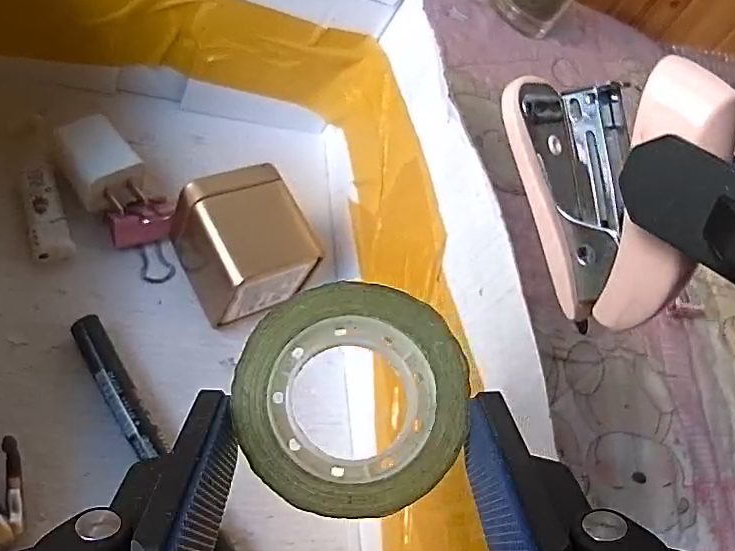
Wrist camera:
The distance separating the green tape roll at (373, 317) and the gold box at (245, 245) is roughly 13 cm.
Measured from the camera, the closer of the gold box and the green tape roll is the green tape roll.
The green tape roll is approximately 5 cm in width.
